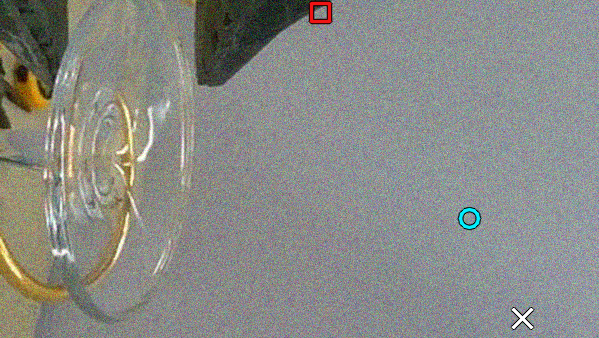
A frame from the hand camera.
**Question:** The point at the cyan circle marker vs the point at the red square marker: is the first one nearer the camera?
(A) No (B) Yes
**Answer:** B

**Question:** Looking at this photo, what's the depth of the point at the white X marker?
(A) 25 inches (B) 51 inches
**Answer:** A

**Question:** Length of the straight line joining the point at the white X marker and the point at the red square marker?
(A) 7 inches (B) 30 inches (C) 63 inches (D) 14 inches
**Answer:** D

